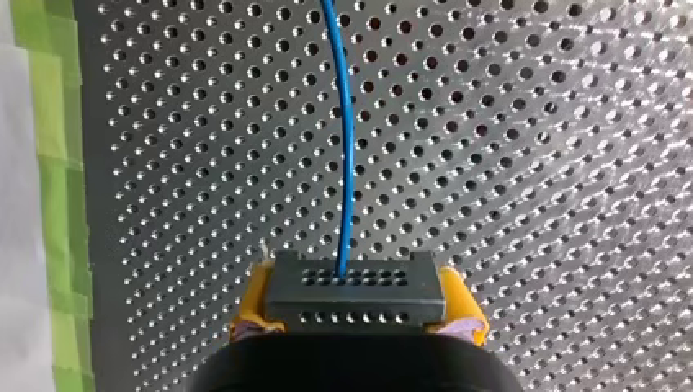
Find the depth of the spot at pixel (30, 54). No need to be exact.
366 mm
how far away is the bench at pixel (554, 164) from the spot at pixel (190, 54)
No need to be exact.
263 mm
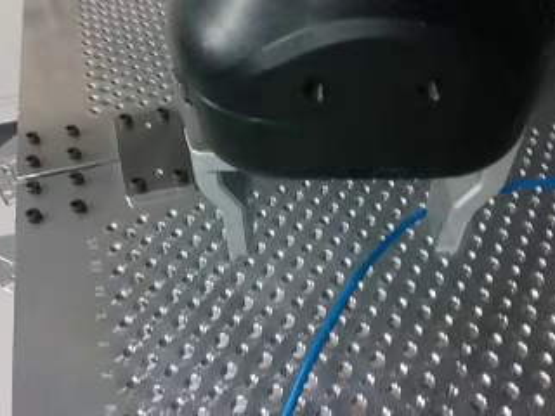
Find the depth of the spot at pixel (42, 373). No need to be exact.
293 mm
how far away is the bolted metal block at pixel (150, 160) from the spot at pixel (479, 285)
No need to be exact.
253 mm
